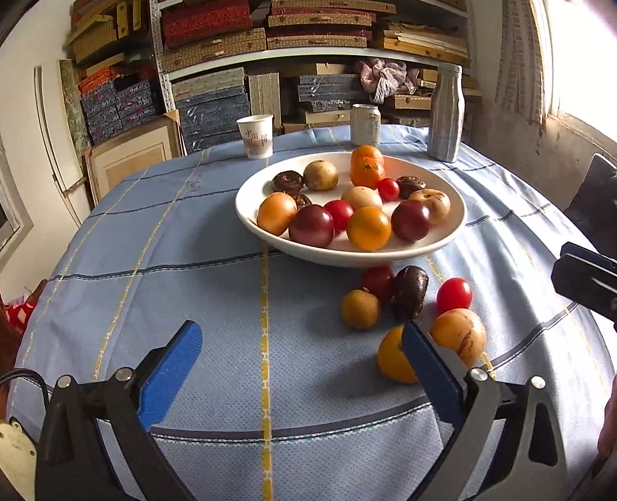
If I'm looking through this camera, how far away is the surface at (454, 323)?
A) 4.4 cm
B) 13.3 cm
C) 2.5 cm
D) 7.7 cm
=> B
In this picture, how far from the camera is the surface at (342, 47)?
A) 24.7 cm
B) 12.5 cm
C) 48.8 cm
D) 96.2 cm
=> D
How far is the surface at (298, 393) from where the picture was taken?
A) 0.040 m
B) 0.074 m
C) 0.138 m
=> C
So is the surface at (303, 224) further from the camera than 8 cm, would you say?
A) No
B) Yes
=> B
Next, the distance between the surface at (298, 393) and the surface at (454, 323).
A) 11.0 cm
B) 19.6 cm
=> A
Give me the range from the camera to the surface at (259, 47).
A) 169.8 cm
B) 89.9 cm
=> B
